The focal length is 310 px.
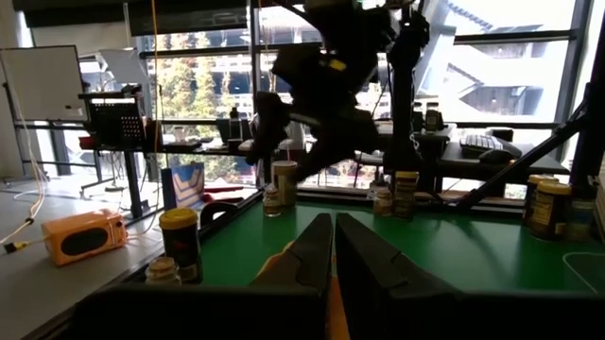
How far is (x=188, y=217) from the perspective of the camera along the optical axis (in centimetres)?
41.0

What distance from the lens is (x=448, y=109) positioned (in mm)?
3161

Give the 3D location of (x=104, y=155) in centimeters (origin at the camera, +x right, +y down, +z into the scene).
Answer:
(-237.3, -21.2, 358.6)

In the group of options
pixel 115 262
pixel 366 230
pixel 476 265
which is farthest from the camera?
pixel 115 262

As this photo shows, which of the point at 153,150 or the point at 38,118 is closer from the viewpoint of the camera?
the point at 153,150

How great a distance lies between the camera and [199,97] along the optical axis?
3.461 m

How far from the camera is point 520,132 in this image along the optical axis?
3.032 metres

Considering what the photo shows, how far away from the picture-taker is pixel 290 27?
3.162 metres

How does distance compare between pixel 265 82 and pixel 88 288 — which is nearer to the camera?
pixel 88 288

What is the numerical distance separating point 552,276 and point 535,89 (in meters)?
3.240

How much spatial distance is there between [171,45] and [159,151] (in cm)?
174.3

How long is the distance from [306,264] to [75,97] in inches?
158.30

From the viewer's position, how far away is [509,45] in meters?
2.897

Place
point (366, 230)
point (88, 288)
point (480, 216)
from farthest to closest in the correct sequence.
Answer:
1. point (88, 288)
2. point (480, 216)
3. point (366, 230)

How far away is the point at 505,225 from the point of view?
646 millimetres

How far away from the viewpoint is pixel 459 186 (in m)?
1.046

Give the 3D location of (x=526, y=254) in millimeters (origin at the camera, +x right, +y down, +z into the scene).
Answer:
(382, 141, 524)

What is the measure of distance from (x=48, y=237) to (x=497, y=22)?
413.0 cm

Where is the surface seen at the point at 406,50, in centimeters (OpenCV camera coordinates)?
(20.3, -24.8, 61.5)

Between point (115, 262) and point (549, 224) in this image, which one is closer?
point (549, 224)

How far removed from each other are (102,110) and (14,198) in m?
2.301

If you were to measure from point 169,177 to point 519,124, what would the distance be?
3540 millimetres

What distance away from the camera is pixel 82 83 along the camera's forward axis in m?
3.140
